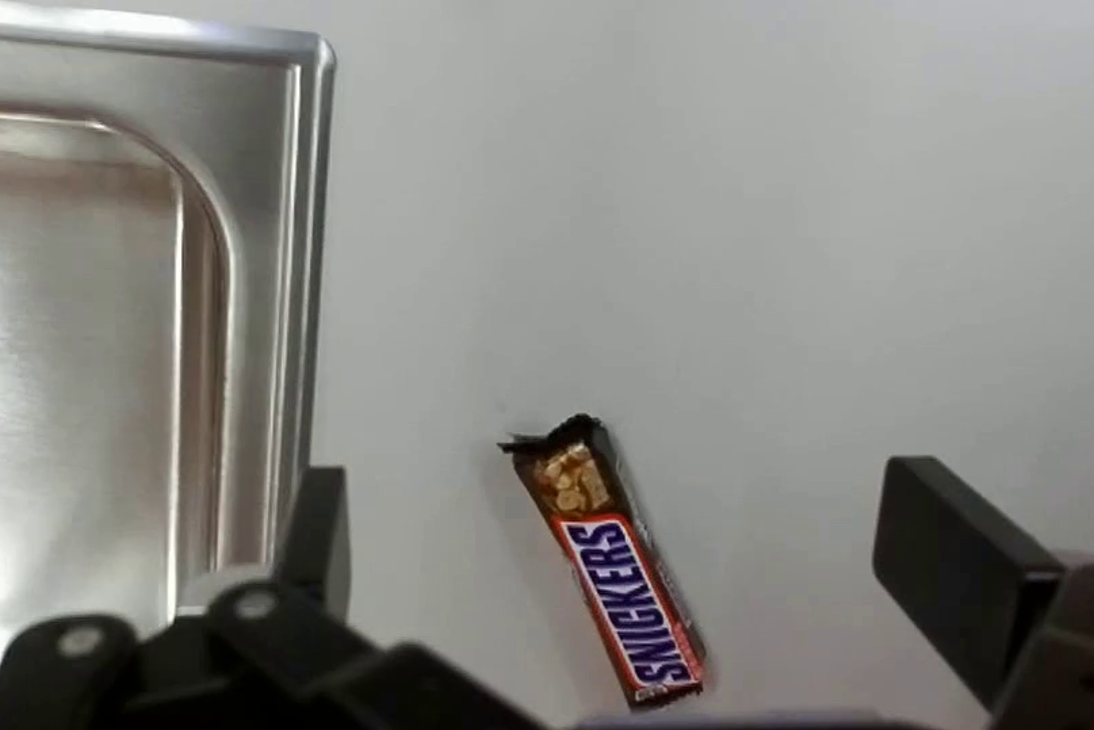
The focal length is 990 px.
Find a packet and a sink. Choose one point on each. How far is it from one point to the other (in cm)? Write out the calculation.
Packet: pixel (615, 562), depth: about 34.7 cm
Sink: pixel (264, 320), depth: about 34.4 cm
Gap across the image: about 14.9 cm
Depth gap = 34.7 - 34.4 = 0.3 cm
Straight-line distance = sqrt(gap across the image^2 + depth gap^2) = sqrt(14.9^2 + 0.3^2) = 14.9 cm
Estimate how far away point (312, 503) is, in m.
0.144
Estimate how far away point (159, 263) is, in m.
0.387
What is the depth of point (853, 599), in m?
0.374
